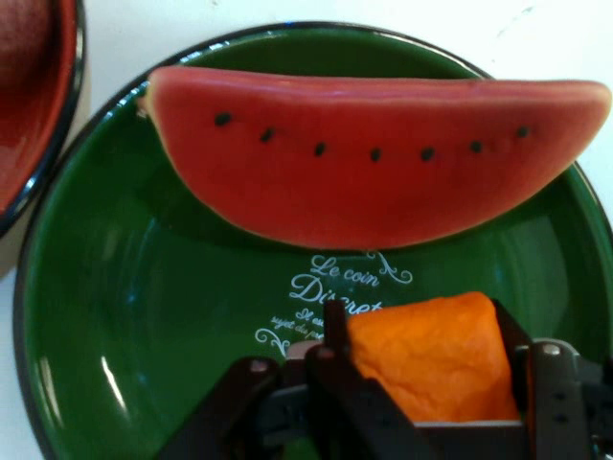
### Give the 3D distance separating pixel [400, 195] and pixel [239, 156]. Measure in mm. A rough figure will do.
about 60 mm

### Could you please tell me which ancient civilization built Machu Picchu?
Machu Picchu was built by the Inca civilization.

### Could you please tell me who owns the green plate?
I'm sorry, but I can't tell from the photo who owns the plate.

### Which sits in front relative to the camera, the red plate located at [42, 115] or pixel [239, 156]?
pixel [239, 156]

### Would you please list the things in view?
Watermelon slice, green plate, orange object, gripper, red dish

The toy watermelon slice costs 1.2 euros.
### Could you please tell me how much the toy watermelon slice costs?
It costs 1.2 euros.

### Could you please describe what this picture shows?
A dark gripper holds an orange object over a green plate with a watermelon slice on it, and part of a red dish is visible at the left.

